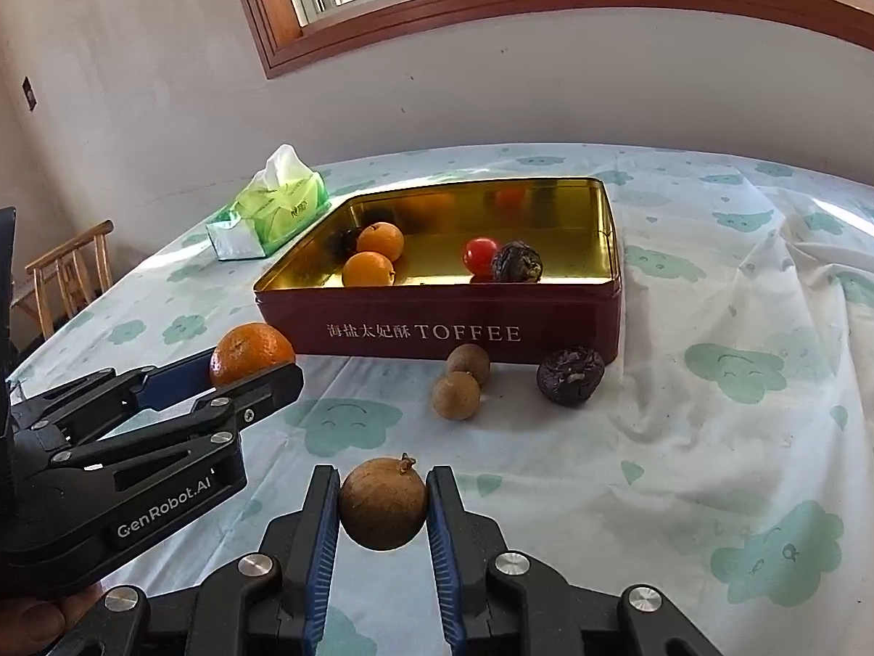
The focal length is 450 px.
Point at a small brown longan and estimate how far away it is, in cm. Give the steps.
Position in the image: (455, 391)
Edges: (431, 395), (480, 395)
Size in pixels = 480 − 431 = 49 px
Actual size ≈ 2.4 cm
Depth = focal length × actual size ÷ size in pixels = 450 × 2.4 ÷ 49 = 22.0 cm
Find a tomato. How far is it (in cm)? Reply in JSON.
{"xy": [479, 253], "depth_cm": 31.2}
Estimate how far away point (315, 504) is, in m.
0.100
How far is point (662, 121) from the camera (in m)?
0.530
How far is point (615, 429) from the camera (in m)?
0.190
